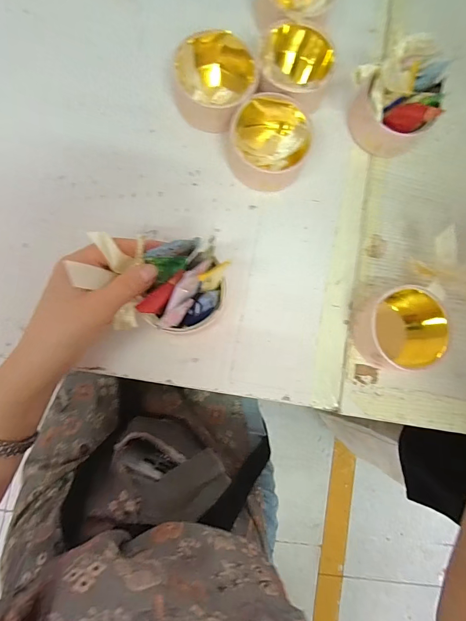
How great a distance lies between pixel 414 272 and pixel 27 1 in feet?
1.634

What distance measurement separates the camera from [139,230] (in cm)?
35.4

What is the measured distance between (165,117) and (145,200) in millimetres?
97

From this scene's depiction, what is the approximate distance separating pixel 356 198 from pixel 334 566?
1119 millimetres

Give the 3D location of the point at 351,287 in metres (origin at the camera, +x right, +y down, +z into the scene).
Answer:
(0.128, -0.025, 0.378)

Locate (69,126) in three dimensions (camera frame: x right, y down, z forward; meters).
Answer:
(-0.169, -0.190, 0.361)

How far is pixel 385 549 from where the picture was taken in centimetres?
105.1

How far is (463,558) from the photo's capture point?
325 millimetres

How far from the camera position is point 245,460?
488 mm

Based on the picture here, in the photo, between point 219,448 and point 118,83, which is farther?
point 219,448

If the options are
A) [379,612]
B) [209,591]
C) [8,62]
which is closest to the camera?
[209,591]

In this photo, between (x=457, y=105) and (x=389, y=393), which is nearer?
(x=389, y=393)

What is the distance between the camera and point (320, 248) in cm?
37.7

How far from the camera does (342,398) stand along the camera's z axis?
0.362 meters

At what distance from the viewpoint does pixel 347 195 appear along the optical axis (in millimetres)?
391

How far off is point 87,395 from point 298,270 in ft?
1.167

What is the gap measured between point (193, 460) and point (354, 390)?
210 mm

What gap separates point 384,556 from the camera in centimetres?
104.5

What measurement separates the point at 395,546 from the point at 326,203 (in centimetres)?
112.6

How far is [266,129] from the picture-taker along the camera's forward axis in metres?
0.384

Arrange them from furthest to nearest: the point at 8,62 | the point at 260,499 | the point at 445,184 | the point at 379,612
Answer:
the point at 379,612
the point at 260,499
the point at 445,184
the point at 8,62

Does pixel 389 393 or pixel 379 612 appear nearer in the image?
pixel 389 393

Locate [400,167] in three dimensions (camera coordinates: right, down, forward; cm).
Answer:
(19.3, -16.4, 40.1)
